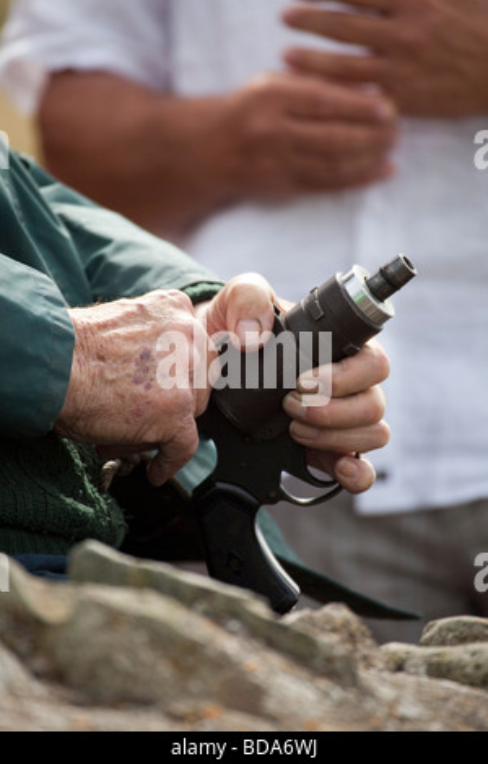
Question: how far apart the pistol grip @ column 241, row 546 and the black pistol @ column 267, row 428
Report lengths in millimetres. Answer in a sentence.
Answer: The segment joining the pistol grip @ column 241, row 546 and the black pistol @ column 267, row 428 has a length of 69 mm.

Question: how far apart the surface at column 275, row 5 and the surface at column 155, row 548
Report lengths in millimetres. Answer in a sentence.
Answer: The segment joining the surface at column 275, row 5 and the surface at column 155, row 548 has a length of 519 mm.

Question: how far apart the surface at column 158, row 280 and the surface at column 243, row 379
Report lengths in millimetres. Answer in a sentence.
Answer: The segment joining the surface at column 158, row 280 and the surface at column 243, row 379 has a length of 129 mm.

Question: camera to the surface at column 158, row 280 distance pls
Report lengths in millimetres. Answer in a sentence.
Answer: The depth of the surface at column 158, row 280 is 1102 mm.

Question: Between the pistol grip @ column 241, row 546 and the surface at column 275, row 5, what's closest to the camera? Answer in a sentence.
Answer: Between the pistol grip @ column 241, row 546 and the surface at column 275, row 5, the lens is nearest to the pistol grip @ column 241, row 546.

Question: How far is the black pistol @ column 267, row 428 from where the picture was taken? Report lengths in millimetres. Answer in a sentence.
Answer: The black pistol @ column 267, row 428 sits 1022 mm from the camera.

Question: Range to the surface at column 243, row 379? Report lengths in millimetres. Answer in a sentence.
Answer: In camera coordinates, the surface at column 243, row 379 has a depth of 1000 mm.

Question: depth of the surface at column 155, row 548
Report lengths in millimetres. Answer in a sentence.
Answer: The surface at column 155, row 548 is at a depth of 1114 mm.

